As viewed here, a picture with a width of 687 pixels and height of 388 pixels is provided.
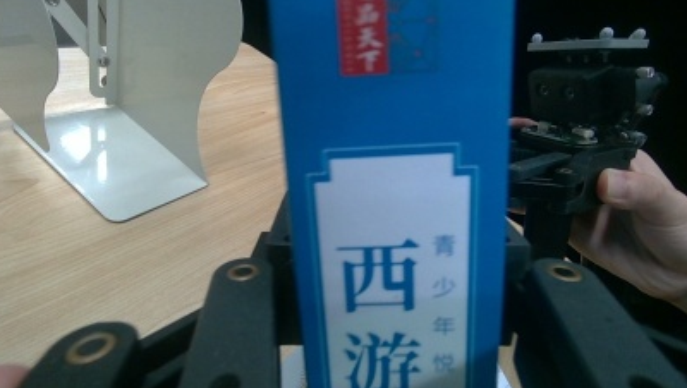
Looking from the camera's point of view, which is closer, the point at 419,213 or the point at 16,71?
the point at 419,213

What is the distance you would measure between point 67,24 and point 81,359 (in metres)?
0.34

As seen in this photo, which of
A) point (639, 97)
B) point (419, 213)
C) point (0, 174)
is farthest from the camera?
point (0, 174)

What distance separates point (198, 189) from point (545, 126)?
267 millimetres

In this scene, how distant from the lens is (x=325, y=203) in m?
0.06

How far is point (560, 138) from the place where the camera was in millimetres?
212

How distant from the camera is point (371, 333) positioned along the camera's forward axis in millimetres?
64

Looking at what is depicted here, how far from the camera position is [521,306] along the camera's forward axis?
0.07 meters

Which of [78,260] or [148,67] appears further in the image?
[148,67]

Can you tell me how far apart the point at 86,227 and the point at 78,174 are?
2.13 inches

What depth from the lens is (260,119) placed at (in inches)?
17.53

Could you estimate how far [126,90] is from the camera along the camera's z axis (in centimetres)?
34.1

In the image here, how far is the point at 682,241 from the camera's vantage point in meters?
0.21

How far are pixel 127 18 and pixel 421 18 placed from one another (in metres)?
0.34

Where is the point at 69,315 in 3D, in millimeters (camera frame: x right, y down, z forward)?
(-155, 69, 209)

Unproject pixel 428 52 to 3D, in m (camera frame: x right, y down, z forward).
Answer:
(0.012, -0.019, 0.051)

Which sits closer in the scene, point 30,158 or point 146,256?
point 146,256

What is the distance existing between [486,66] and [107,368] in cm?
6.9

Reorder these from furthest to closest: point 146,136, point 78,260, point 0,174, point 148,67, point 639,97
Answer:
1. point 146,136
2. point 148,67
3. point 0,174
4. point 78,260
5. point 639,97

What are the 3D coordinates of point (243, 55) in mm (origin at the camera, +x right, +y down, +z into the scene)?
(-154, -211, 565)

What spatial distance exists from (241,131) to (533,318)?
38.3cm

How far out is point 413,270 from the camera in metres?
0.06

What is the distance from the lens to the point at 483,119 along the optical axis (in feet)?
0.18
